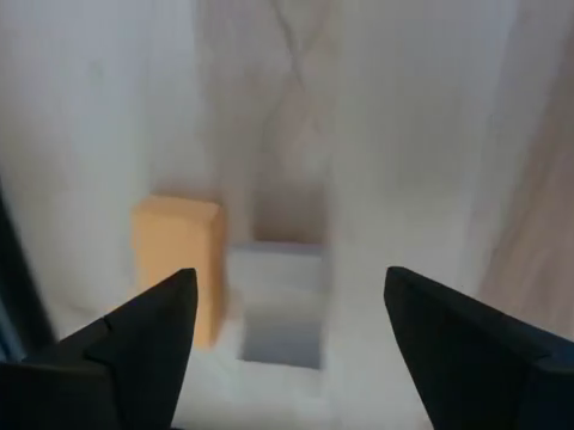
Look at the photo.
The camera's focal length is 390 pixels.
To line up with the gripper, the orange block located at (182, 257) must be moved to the right in this image.
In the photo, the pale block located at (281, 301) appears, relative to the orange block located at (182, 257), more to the right.
